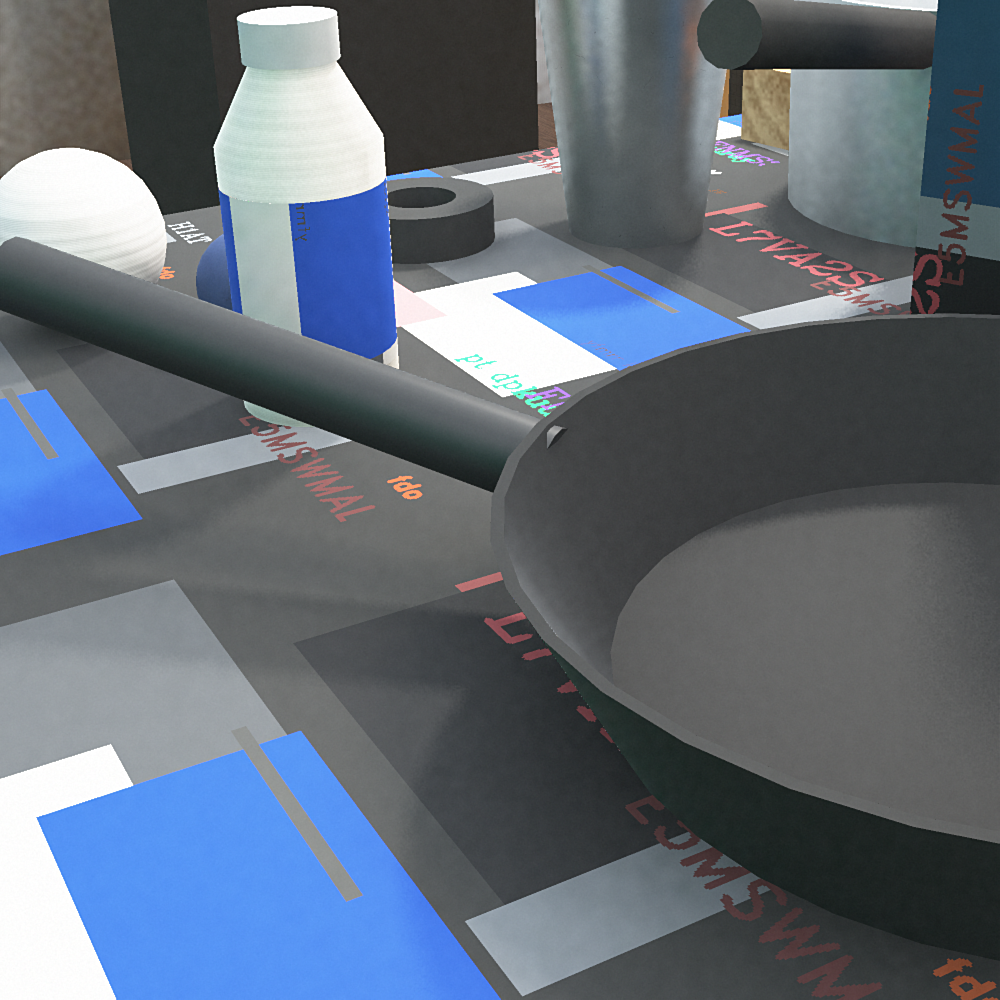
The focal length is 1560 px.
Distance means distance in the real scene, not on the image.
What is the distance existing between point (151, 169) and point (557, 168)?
5.536ft

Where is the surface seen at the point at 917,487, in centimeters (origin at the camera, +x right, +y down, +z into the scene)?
(11.8, -0.4, 44.2)

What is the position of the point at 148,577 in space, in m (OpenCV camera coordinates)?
(-0.095, 0.021, 0.419)

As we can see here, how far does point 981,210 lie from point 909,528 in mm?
131

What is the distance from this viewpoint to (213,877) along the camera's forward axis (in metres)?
0.310

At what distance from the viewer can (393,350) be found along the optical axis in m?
0.512

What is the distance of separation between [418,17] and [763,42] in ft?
5.498

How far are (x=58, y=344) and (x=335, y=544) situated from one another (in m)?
0.200

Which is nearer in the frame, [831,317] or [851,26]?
[851,26]

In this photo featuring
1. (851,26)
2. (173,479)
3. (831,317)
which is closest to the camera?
(173,479)

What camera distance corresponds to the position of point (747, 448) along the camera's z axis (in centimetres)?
43.5

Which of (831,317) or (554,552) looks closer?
(554,552)

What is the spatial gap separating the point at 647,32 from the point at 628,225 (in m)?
0.081

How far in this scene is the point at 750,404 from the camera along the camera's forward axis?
43.7 cm

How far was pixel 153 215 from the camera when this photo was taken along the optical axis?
22.49 inches

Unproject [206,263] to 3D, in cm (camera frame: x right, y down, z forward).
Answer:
(-10.5, -8.5, 55.8)

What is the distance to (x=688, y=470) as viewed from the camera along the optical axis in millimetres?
424

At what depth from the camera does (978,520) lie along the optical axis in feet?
1.389

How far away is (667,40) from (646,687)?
33.5 centimetres

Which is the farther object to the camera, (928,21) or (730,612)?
(928,21)

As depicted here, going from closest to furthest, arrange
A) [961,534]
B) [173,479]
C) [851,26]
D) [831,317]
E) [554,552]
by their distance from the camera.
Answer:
[554,552], [961,534], [173,479], [851,26], [831,317]

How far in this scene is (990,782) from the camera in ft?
1.058

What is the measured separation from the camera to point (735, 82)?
2286mm
